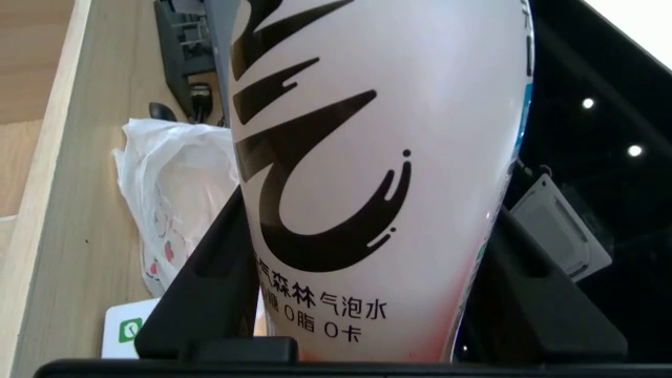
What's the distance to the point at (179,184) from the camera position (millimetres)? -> 608 mm, roughly.
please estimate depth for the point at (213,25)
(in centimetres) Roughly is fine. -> Depth: 89 cm.
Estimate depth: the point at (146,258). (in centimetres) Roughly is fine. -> Close to 41 cm.
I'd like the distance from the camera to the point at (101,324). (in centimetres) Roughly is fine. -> The point at (101,324) sits about 32 cm away.
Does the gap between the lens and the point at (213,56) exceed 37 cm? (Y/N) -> Y
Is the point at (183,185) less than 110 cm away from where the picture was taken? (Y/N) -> Y
